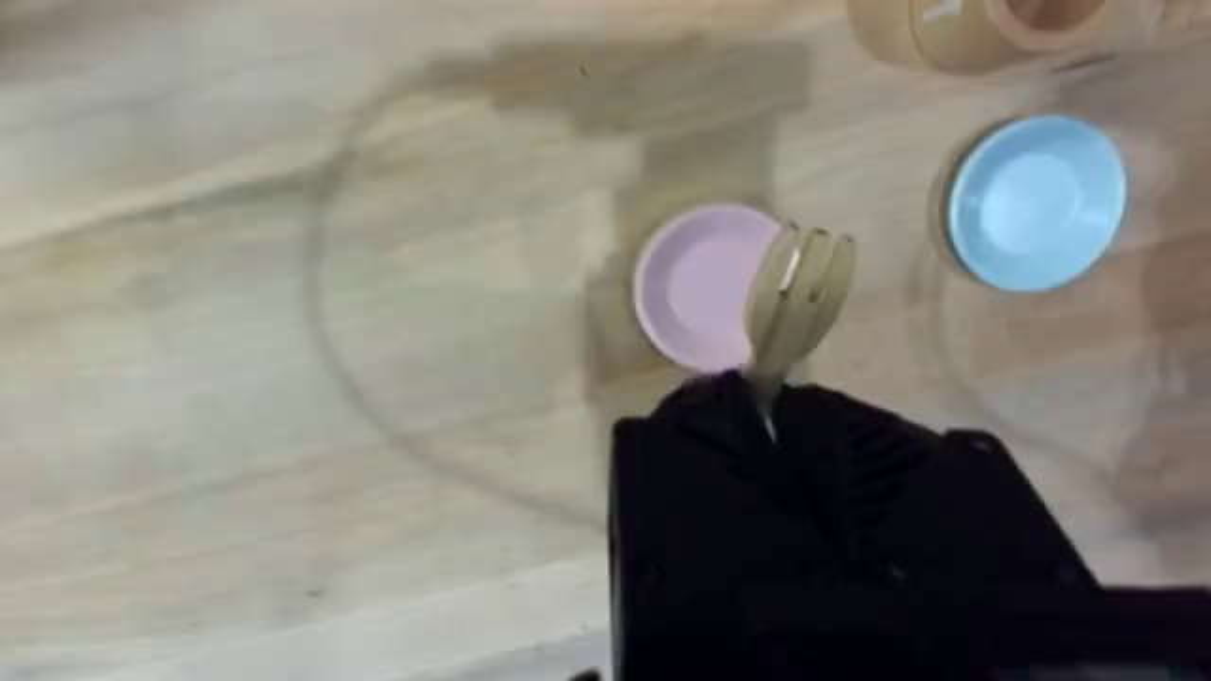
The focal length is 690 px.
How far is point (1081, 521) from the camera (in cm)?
36.2
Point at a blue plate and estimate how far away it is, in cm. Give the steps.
Position in the image: (1035, 207)
Edge pixels: (948, 203), (1124, 203)
Apparent size = 1124 - 948 = 176 px
True size ≈ 8.1 cm
Depth = focal length * true size / apparent size = 690 * 8.1 / 176 = 31.8 cm
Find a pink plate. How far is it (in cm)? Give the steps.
Position in the image: (704, 252)
Edge pixels: (681, 363), (718, 205)
Apparent size = sqrt((718 - 681)^2 + (363 - 205)^2) = 162 px
True size ≈ 7.5 cm
Depth = focal length * true size / apparent size = 690 * 7.5 / 162 = 31.9 cm
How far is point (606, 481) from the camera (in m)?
0.353
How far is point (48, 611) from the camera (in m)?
0.366
